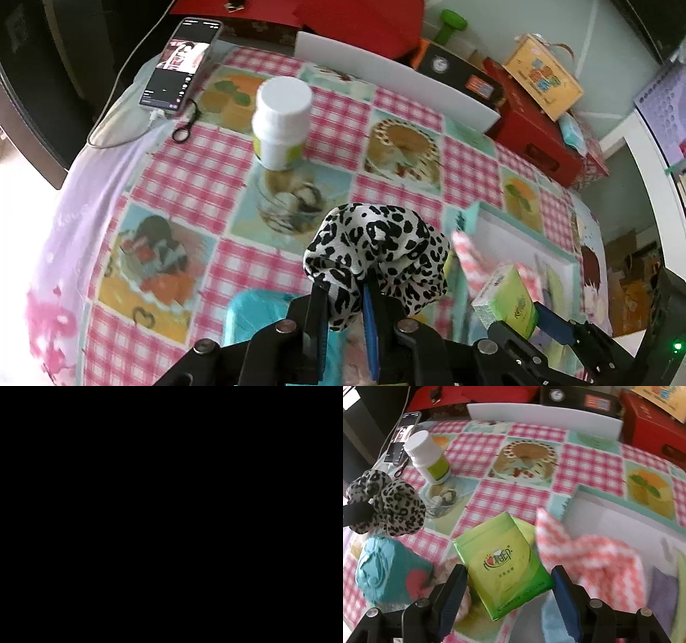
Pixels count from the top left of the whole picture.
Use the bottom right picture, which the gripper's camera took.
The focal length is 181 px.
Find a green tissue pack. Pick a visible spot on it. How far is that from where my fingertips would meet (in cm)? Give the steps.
Where the fingertips would meet: at (508, 570), depth ≈ 12.9 cm
Green tissue pack: at (504, 563), depth ≈ 11.2 cm
Ahead = object depth - fingertip depth = 11.2 - 12.9 = -1.7 cm
Right of the fingertips ≈ -0.3 cm
Down from the fingertips ≈ -0.9 cm
Total distance = √(ahead² + right² + down²) = √((-1.7)² + (-0.3)² + (-0.9)²) = 1.9 cm
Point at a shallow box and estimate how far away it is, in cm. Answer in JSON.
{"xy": [656, 534], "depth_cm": 21.0}
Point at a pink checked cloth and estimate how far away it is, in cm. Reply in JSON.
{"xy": [592, 557], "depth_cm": 17.3}
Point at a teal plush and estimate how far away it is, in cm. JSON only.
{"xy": [386, 566], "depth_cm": 16.6}
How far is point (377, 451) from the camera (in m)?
0.719
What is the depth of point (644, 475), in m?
0.264
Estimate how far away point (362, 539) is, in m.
0.294
